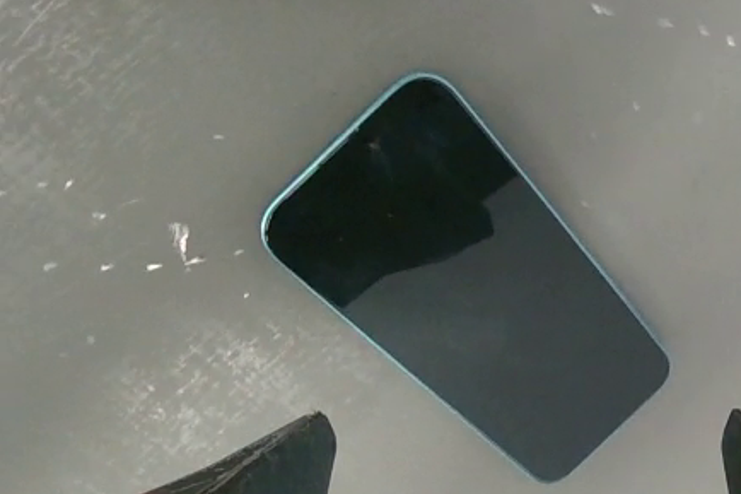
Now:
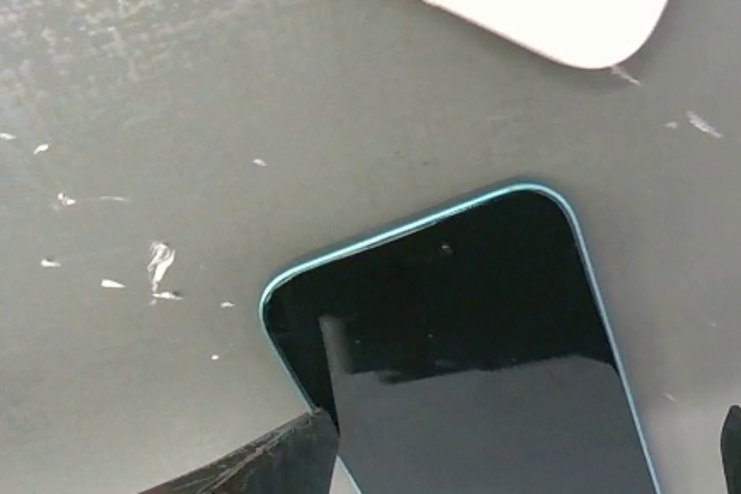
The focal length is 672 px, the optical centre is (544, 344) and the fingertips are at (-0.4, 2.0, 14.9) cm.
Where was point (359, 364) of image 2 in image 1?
[350, 261]
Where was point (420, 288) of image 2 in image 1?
[367, 184]
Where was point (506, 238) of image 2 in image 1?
[412, 122]
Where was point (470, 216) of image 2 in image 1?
[378, 115]
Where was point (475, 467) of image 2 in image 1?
[466, 307]
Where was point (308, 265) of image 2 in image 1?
[280, 200]
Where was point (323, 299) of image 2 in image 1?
[303, 220]
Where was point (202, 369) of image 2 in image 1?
[243, 306]
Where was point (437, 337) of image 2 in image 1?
[398, 216]
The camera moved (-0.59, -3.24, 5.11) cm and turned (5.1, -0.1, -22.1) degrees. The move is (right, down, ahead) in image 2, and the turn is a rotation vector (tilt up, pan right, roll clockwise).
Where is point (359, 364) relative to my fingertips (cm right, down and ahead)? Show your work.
Match in image 1: (350, 261)
Lens distortion: small
Without the rotation = (350, 261) rotated by (-5.1, 0.1, 22.1) degrees = (387, 254)
Disparity in y = 254 - 364 = -110 px
Pixels from centre = 254 - 344 = -90 px
Depth = (focal length * move down - pixels from centre * move ahead) / disparity = (672 * (-3.24) - (-90) * 5.11) / (-110) = (-2177.28 - (-459.9)) / (-110) = -1717.38 / (-110) = 15.6 cm
Right of the camera = (x - centre x) * depth / focal length = (359 - 544) * 15.6 / 672 = -4.3 cm
Down from the camera = (y - centre y) * depth / focal length = (364 - 344) * 15.6 / 672 = 0.5 cm
From the fingertips = (right, down, depth) - fingertips = (-4.3, 0.5, 15.6) - (-0.4, 2.0, 14.9) = (-3.9, -1.5, 0.7) cm
Is that point where the fingertips would close? no
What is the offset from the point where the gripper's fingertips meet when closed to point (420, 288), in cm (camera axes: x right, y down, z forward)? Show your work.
Match in image 1: (367, 184)
Lens distortion: small
Without the rotation = (367, 184) rotated by (-5.1, 0.1, 22.1) degrees = (432, 192)
Disparity in y = 192 - 288 = -96 px
Pixels from centre = 192 - 344 = -152 px
Depth = (focal length * move down - pixels from centre * move ahead) / disparity = (672 * (-3.24) - (-152) * 5.11) / (-96) = (-2177.28 - (-776.72)) / (-96) = -1400.56 / (-96) = 14.6 cm
Right of the camera = (x - centre x) * depth / focal length = (420 - 544) * 14.6 / 672 = -2.7 cm
Down from the camera = (y - centre y) * depth / focal length = (288 - 344) * 14.6 / 672 = -1.2 cm
From the fingertips = (right, down, depth) - fingertips = (-2.7, -1.2, 14.6) - (-0.4, 2.0, 14.9) = (-2.3, -3.2, -0.3) cm
Is that point where the fingertips would close? no
